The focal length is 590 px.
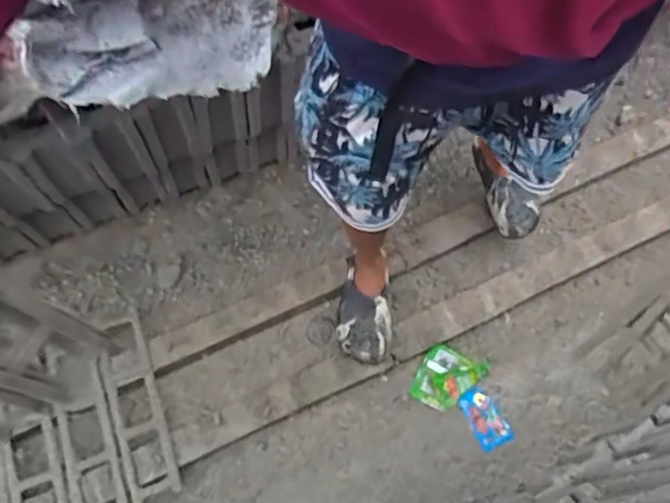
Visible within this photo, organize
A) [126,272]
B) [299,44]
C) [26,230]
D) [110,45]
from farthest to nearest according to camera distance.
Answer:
[126,272] > [26,230] > [299,44] > [110,45]

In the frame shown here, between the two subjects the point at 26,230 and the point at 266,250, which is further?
the point at 266,250

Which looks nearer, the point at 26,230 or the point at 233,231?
the point at 26,230

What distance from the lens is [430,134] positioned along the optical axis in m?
0.704

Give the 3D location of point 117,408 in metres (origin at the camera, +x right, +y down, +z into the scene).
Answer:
(-0.422, 0.305, 1.151)

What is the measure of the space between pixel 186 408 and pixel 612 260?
1036mm

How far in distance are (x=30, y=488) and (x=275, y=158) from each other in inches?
34.16

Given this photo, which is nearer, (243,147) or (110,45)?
(110,45)

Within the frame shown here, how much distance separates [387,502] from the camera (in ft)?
3.840

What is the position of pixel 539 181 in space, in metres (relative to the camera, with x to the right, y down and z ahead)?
(0.301, -0.103, 0.856)

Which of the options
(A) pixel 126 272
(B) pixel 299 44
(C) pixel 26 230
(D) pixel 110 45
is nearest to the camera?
(D) pixel 110 45

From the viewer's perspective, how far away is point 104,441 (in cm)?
112.1

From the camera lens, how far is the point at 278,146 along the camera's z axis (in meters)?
1.394

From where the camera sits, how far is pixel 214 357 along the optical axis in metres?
1.253

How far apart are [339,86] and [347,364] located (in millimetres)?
692

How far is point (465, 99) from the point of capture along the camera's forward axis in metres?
0.637

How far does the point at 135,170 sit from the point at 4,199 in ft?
0.758

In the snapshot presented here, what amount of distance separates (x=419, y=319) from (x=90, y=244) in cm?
76.2

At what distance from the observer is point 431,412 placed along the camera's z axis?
1.242 m

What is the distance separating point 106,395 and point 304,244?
1.744ft

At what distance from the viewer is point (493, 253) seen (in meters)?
1.409

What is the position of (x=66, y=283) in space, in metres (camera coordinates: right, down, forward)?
(-0.599, 0.070, 1.328)

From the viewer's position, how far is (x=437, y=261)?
1387mm
